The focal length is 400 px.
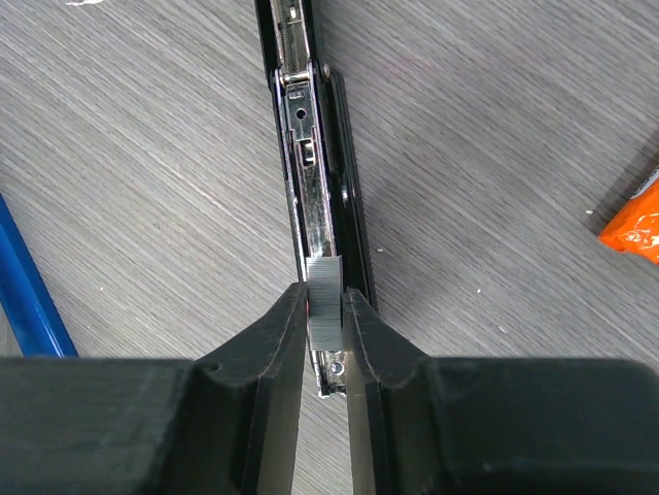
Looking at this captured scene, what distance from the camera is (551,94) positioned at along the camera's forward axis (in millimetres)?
169

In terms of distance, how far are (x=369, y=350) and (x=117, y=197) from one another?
0.18 metres

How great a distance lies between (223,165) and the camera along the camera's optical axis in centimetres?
19.9

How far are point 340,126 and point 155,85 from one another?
9.9 centimetres

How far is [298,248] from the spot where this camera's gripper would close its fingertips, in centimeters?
2.7

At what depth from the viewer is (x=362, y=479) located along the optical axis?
0.250 ft

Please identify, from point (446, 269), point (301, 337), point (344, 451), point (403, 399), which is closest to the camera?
point (403, 399)

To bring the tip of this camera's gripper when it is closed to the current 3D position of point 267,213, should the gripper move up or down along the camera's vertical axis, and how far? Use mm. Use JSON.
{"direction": "up", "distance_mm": 34}

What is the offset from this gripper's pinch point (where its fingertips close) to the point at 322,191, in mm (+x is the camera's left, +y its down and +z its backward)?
(1, -40, -12)

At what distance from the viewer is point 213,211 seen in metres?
0.20

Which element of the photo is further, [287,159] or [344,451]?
[344,451]

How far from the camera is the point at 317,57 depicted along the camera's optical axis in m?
0.16

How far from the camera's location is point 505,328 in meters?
0.19

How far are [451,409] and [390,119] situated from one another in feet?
0.55

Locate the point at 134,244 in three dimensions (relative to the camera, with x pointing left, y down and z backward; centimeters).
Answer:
(10.5, -0.1, -21.5)

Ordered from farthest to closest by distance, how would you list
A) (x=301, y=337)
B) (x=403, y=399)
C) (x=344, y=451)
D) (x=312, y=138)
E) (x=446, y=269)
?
(x=344, y=451), (x=446, y=269), (x=312, y=138), (x=301, y=337), (x=403, y=399)

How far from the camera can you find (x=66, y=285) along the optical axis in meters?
0.23

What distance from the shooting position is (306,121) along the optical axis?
15.9cm

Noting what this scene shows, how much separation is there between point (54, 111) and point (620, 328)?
29.8 cm

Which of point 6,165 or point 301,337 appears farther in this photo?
point 6,165

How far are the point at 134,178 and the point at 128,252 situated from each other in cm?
3.9

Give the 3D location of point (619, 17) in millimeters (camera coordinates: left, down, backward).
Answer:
(-116, -92, -160)

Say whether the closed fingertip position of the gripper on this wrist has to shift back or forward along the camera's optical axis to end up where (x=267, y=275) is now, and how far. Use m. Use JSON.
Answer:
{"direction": "forward", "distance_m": 0.055}

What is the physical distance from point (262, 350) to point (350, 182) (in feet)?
0.34

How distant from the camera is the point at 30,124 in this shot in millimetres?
214

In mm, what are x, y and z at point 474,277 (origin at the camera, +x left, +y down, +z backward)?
(-66, 14, -187)

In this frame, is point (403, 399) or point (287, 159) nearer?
point (403, 399)
